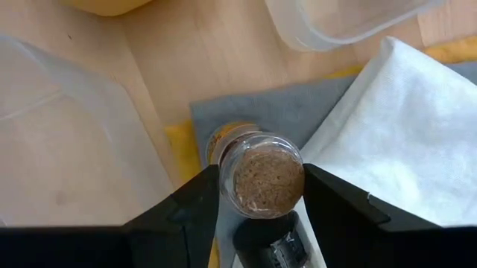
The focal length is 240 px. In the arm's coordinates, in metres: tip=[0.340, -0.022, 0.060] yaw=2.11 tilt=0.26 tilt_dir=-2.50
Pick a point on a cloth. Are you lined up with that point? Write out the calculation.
Cloth: pixel (451, 51)
Spot straight below the gripper: (261, 175)
Gap right in the picture: about 0.137 m
Gap up in the picture: about 0.072 m
Picture right, in the arm's axes = (cos(yaw), sin(yaw)) = (cos(2.11), sin(2.11)) = (-0.513, 0.858)
Picture up, in the arm's axes = (-sin(yaw), cos(yaw)) = (-0.858, -0.513)
Move = gap right * picture right + gap up * picture up = 0.137 * (-0.513, 0.858) + 0.072 * (-0.858, -0.513) = (-0.132, 0.081) m
Target = tip + move = (0.340, -0.022) + (-0.132, 0.081) = (0.208, 0.059) m
Distance to move = sqrt((-0.132)^2 + 0.081^2) = 0.155 m
Lined up (within 0.02 m)? 0.155 >= 0.02, so no
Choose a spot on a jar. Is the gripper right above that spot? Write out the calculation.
Jar: pixel (257, 158)
Spot straight below the gripper: (261, 175)
Gap right in the picture: about -0.002 m
Gap up in the picture: about 0.009 m
Picture right, in the arm's axes = (cos(yaw), sin(yaw)) = (cos(2.11), sin(2.11)) = (-0.513, 0.858)
Picture up, in the arm's axes = (-sin(yaw), cos(yaw)) = (-0.858, -0.513)
Move = gap right * picture right + gap up * picture up = -0.002 * (-0.513, 0.858) + 0.009 * (-0.858, -0.513) = (-0.007, -0.006) m
Target = tip + move = (0.340, -0.022) + (-0.007, -0.006) = (0.333, -0.028) m
Distance to move = sqrt((-0.007)^2 + (-0.006)^2) = 0.009 m
Lined up (within 0.02 m)? 0.009 < 0.02, so yes
